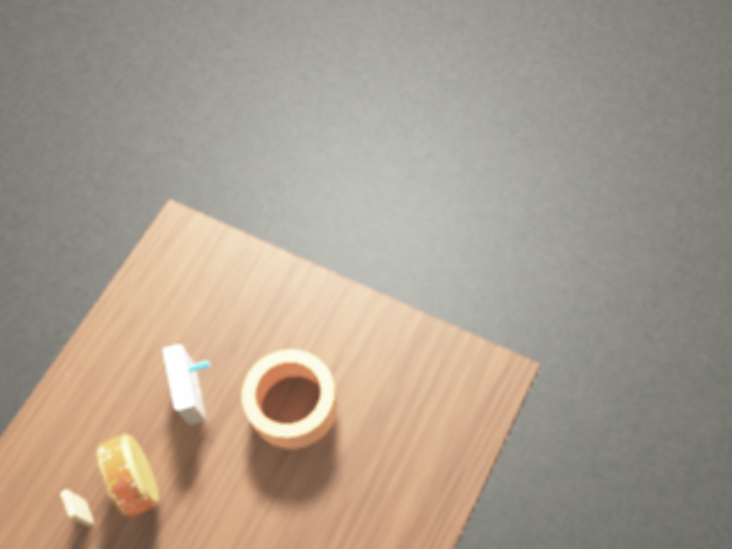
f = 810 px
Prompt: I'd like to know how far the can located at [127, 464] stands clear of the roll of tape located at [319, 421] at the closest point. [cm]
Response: 12.6 cm

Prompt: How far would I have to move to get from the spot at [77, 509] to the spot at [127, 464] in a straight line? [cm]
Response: 8.7 cm

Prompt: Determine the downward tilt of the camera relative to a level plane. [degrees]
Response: 62°

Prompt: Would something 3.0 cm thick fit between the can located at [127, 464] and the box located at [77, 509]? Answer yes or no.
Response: Yes

